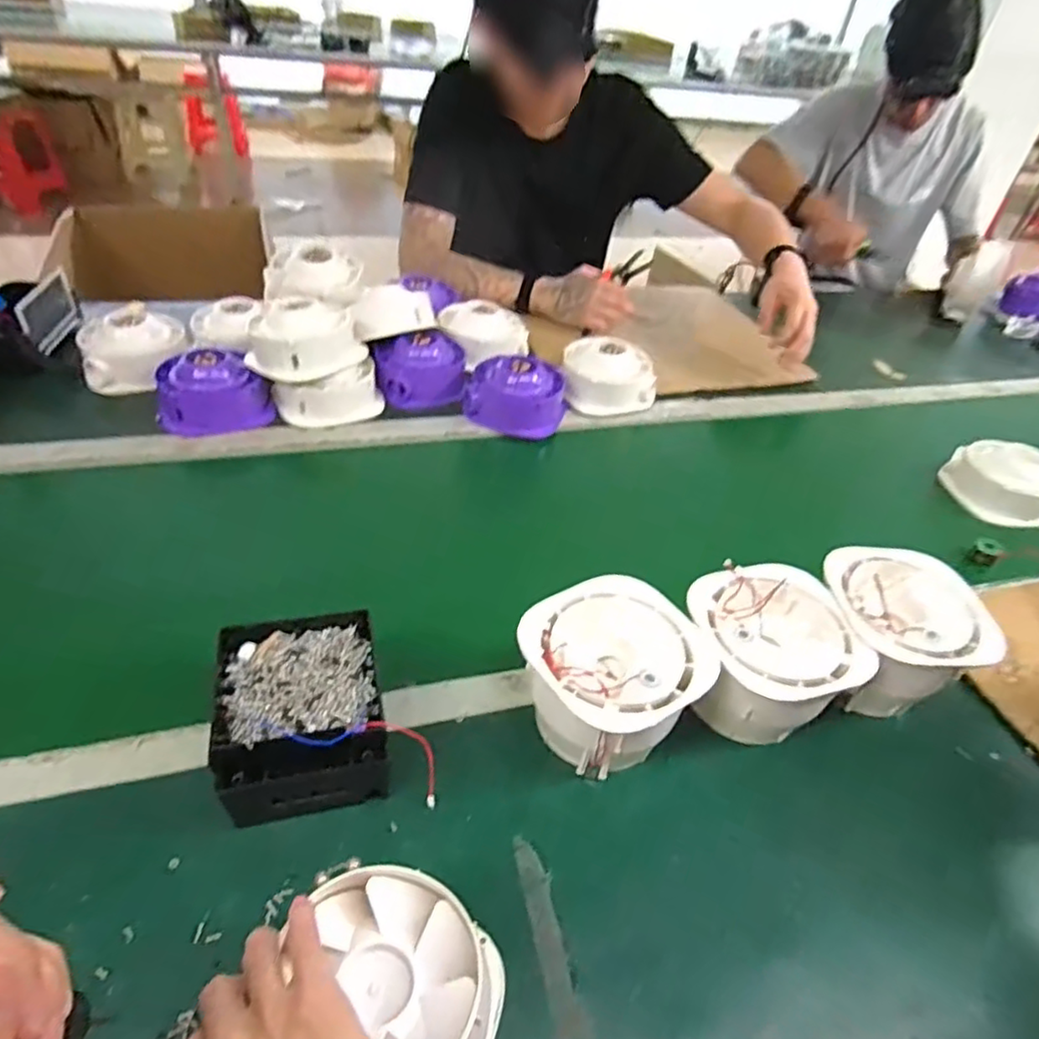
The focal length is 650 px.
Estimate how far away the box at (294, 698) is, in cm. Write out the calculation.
Edge pixels: (297, 619), (297, 817)
Actual size ≈ 15.8 cm
Size in pixels = 817 - 619 = 198 px
Depth = focal length * actual size / size in pixels = 650 * 15.8 / 198 = 51.9 cm
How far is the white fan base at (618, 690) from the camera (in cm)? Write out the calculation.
Edge pixels: (675, 605), (544, 744)
Actual size ≈ 16.2 cm
Size in pixels = sqrt((675 - 544)^2 + (744 - 605)^2) = 191 px
Depth = focal length * actual size / size in pixels = 650 * 16.2 / 191 = 55.1 cm
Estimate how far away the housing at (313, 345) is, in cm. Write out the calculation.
Edge pixels: (247, 348), (367, 348)
Actual size ≈ 15.6 cm
Size in pixels = 367 - 247 = 120 px
Depth = focal length * actual size / size in pixels = 650 * 15.6 / 120 = 84.5 cm
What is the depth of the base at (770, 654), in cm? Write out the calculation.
Edge pixels: (687, 592), (878, 668)
Actual size ≈ 18.5 cm
Size in pixels = sqrt((878 - 687)^2 + (668 - 592)^2) = 206 px
Depth = focal length * actual size / size in pixels = 650 * 18.5 / 206 = 58.4 cm
